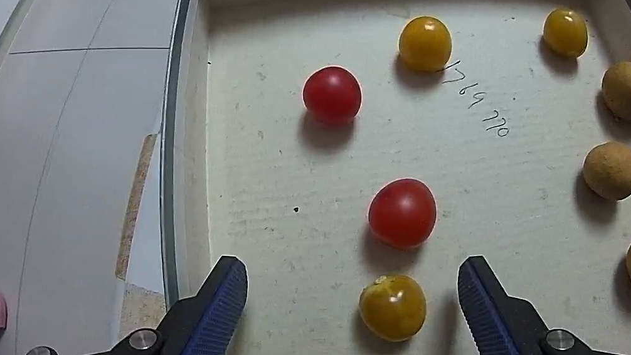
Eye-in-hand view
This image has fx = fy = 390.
the yellow cherry tomato near column 426, row 42 width across	0.8 inches
line length the yellow cherry tomato near column 426, row 42 to the tray near column 273, row 189	3.2 inches
